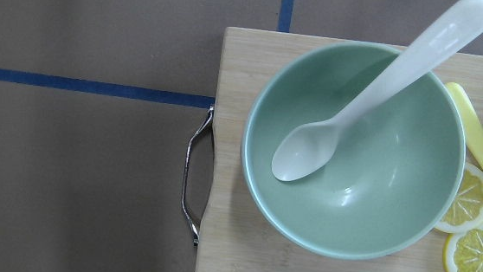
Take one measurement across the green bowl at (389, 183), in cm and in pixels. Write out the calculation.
True size: about 13.5 cm
Edge pixels: (262, 91), (444, 211)
Size in pixels = sqrt((444 - 262)^2 + (211 - 91)^2) = 218 px
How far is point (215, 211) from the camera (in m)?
0.33
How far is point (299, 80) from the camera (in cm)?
26.6
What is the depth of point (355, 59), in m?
0.26
